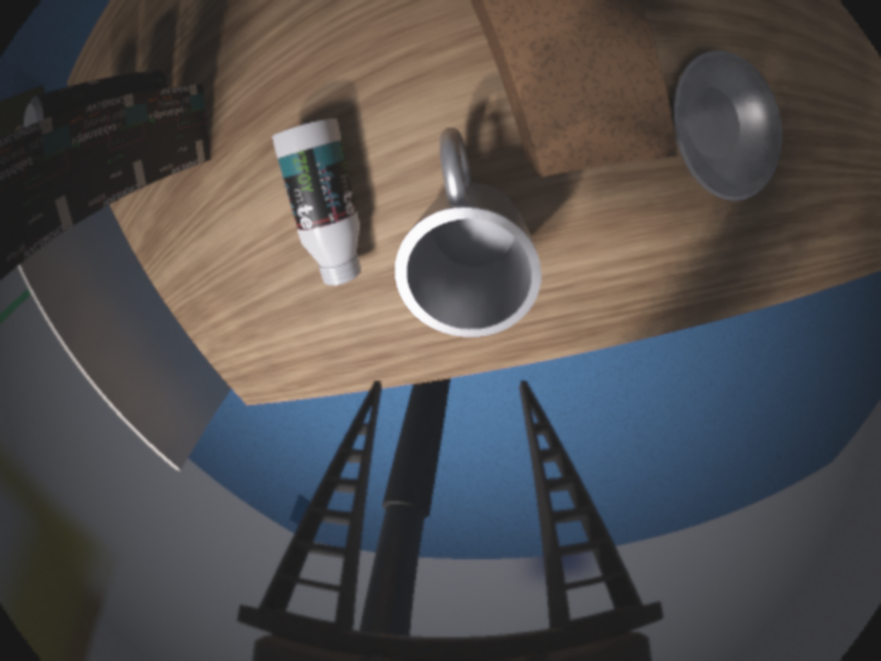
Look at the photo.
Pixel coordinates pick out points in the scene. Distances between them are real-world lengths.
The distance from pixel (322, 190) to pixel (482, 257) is 4.7 in.
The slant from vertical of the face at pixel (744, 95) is 51 deg.
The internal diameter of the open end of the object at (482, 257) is 2.5 in.
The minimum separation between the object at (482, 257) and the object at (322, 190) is 1.7 in.
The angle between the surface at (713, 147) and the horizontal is 1 deg.
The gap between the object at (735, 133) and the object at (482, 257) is 4.5 in.
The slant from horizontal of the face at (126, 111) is 90 deg.
